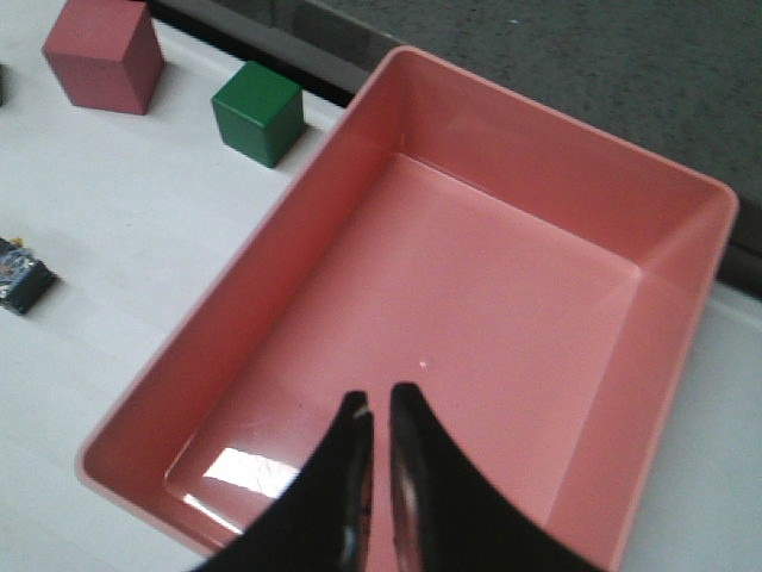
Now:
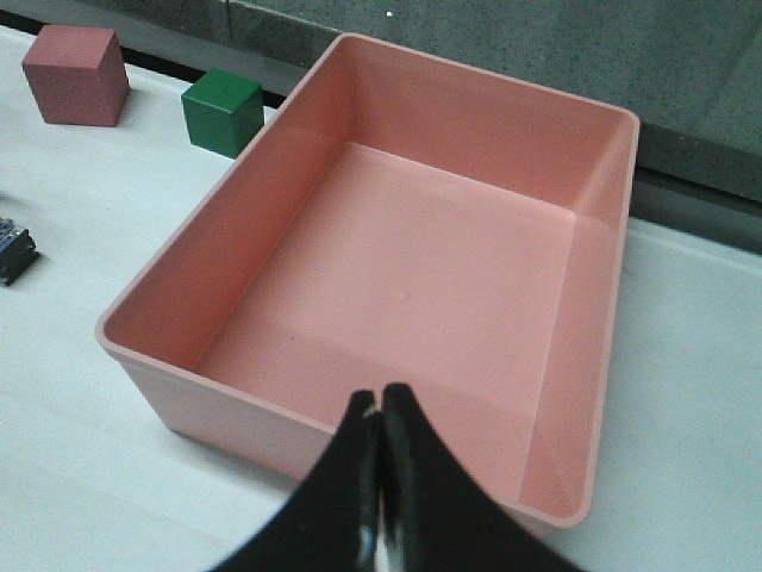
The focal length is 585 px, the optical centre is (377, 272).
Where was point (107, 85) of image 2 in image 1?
[134, 75]
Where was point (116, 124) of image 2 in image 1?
[145, 112]
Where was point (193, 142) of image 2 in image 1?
[225, 142]
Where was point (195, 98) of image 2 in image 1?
[227, 104]
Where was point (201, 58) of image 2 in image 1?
[242, 32]
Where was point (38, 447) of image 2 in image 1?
[43, 504]
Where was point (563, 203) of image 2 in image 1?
[630, 256]
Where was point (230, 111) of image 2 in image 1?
[263, 124]
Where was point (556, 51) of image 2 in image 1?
[656, 77]
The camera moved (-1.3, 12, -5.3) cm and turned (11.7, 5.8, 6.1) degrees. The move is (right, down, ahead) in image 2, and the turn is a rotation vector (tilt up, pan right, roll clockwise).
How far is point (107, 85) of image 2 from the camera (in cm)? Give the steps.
Same point in image 1: (134, 75)
Lens distortion: small
Corrected for the turn = (134, 75) rotated by (-11.7, -5.8, -6.1) degrees = (60, 224)
Parallax in y = 224 - 85 = 139 px
Pixels from centre = 224 - 272 = -48 px
Depth = (focal length × move down - pixels from centre × move ahead) / parallax = (585 × 12 - (-48) × (-5.3)) / 139 = (7020 - 254.4) / 139 = 6765.6 / 139 = 48.7 cm
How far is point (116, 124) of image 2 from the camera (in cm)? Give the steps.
Same point in image 1: (145, 112)
Lens distortion: small
Corrected for the turn = (145, 112) rotated by (-11.7, -5.8, -6.1) degrees = (72, 259)
Parallax in y = 259 - 124 = 135 px
Pixels from centre = 259 - 272 = -13 px
Depth = (focal length × move down - pixels from centre × move ahead) / parallax = (585 × 12 - (-13) × (-5.3)) / 135 = (7020 - 68.9) / 135 = 6951.1 / 135 = 51.5 cm
